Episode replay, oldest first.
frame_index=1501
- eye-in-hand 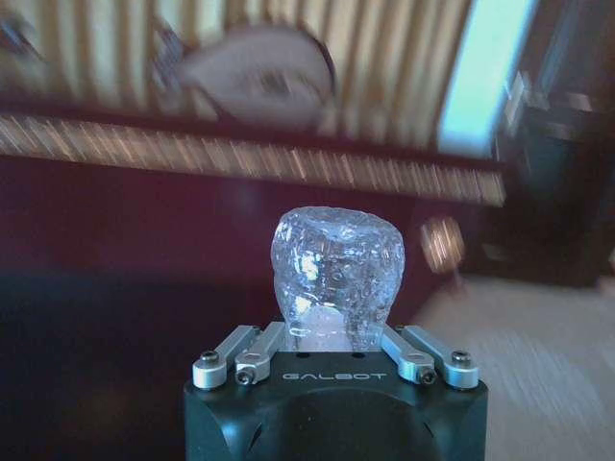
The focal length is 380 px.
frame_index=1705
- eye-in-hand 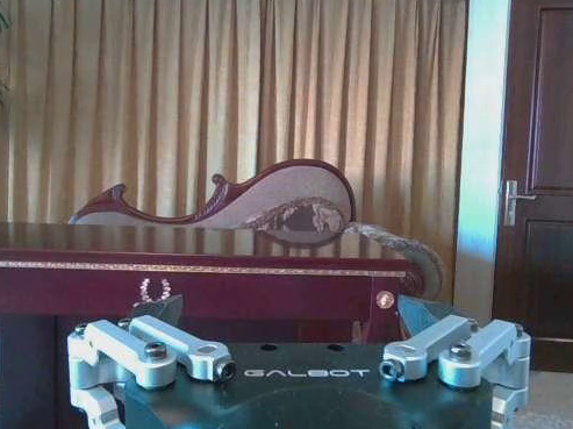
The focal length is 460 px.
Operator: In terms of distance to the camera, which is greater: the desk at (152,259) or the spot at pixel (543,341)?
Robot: The spot at pixel (543,341).
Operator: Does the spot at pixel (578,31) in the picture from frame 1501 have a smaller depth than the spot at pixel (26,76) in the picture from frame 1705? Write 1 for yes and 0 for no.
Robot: 1
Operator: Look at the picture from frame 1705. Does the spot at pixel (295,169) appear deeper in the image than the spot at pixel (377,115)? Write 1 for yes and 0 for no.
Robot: 0
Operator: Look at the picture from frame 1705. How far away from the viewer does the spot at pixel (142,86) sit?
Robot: Around 10 feet.
